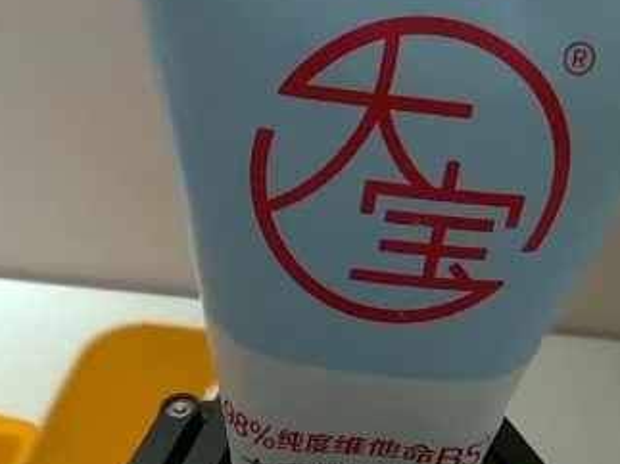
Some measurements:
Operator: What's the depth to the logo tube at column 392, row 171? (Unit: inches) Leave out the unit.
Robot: 3.3
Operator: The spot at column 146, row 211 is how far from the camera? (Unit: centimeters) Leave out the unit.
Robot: 52.7
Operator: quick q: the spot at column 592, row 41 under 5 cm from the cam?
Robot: no
